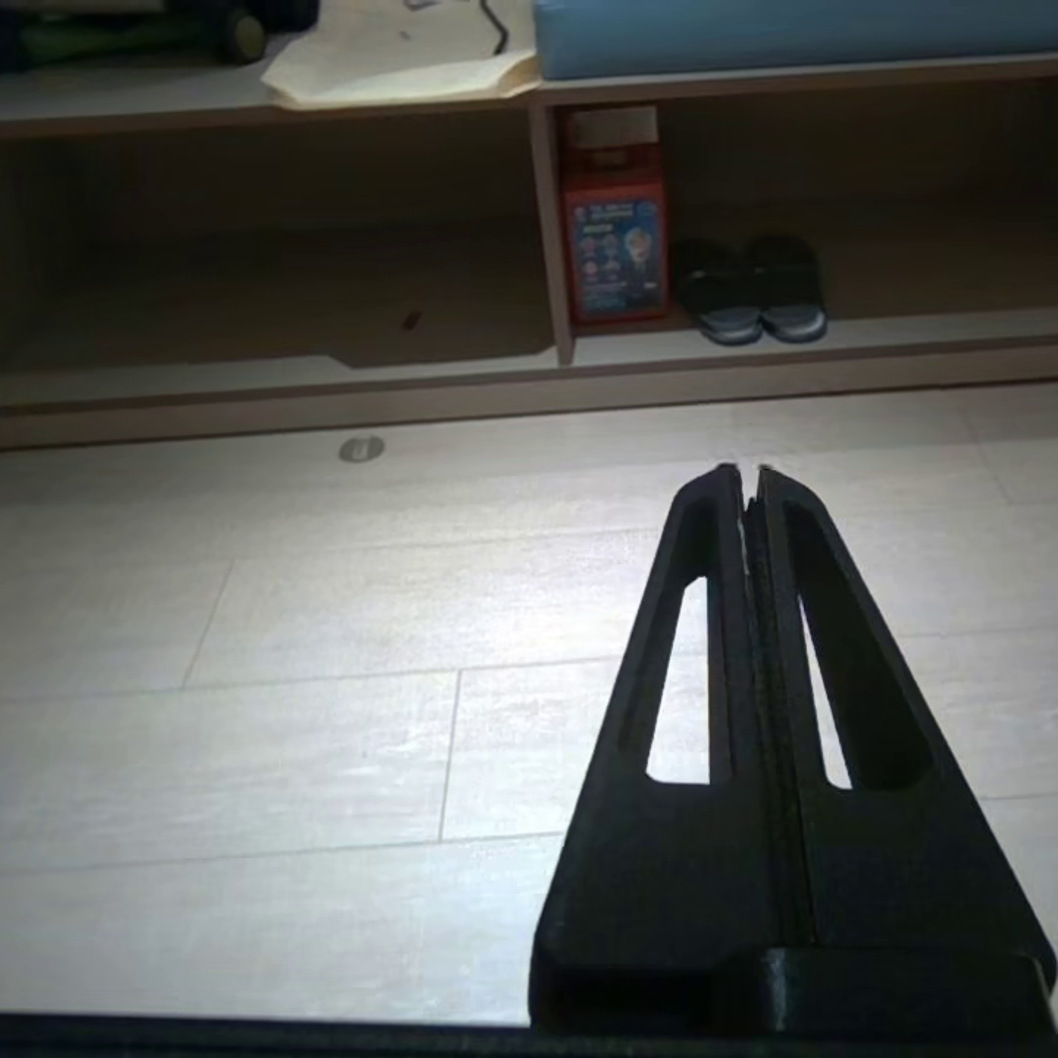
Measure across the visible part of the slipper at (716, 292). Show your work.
Physical span: about 11.0 cm
Endpoints: (678, 301), (754, 284)
Span in pixels = sqrt((754 - 678)^2 + (301 - 284)^2) = 78 px
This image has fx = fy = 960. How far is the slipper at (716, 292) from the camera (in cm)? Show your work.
Distance = focal length * physical span / span in pixels = 960 * 11.0 / 78 = 135.4 cm
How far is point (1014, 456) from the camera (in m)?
1.218
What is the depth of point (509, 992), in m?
0.728
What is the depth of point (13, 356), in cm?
132.9
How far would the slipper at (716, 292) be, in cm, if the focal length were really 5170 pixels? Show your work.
Distance = focal length * physical span / span in pixels = 5170 * 11.0 / 78 = 729.1 cm
